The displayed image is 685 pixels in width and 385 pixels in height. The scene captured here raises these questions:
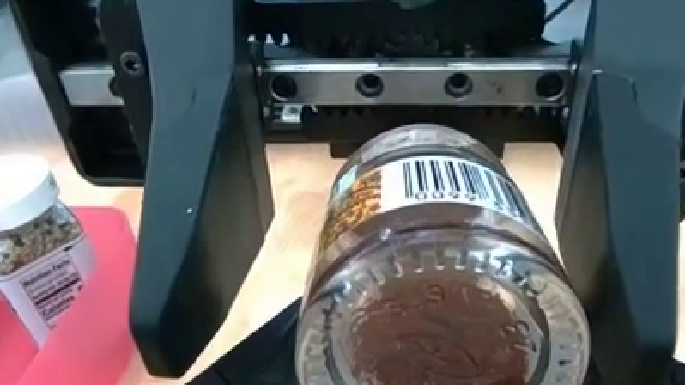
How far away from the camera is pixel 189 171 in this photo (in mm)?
83

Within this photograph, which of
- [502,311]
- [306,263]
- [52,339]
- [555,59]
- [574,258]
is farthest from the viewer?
[306,263]

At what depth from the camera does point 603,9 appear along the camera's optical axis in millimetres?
96

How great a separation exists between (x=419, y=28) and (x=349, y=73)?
0.019 metres

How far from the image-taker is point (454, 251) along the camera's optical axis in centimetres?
6.5

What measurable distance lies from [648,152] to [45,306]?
0.272 meters

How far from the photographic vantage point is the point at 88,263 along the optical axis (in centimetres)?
27.4

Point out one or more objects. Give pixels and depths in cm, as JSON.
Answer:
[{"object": "jar", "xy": [442, 313], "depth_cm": 6.7}]

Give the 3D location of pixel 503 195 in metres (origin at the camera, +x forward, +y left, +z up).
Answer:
(0.078, -0.023, 0.000)

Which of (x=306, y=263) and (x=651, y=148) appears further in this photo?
(x=306, y=263)

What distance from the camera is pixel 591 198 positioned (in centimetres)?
7.9

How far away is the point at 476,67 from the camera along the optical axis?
12.3cm

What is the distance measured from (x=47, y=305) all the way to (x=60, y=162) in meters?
0.218

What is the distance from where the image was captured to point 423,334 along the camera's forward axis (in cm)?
6.8

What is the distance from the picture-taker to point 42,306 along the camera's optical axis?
0.265 m

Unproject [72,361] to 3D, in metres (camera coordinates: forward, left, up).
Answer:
(0.242, 0.116, -0.073)

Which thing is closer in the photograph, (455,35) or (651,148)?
(651,148)
